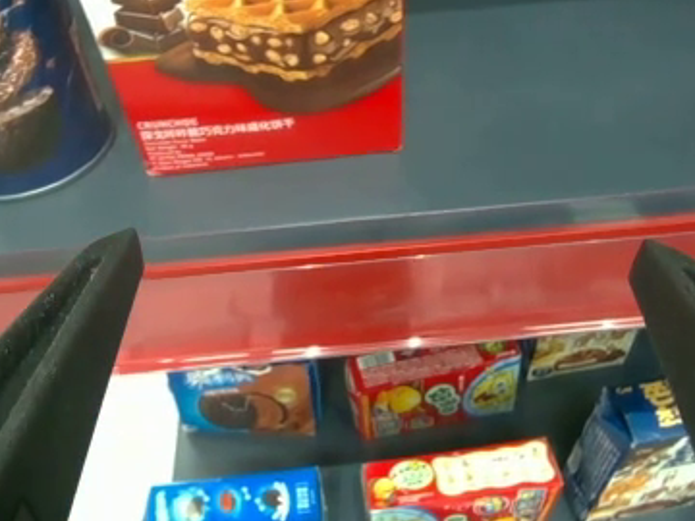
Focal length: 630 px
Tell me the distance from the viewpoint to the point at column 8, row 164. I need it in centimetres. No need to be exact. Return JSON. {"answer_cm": 21}
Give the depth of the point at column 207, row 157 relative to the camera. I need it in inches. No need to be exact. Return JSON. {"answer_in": 9}
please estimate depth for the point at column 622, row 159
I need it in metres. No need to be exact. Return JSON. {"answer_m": 0.23}
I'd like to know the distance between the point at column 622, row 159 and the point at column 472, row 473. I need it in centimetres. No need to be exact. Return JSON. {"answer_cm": 29}
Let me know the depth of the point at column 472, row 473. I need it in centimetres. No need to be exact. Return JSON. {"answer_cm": 45}
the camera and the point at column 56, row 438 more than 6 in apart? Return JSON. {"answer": false}
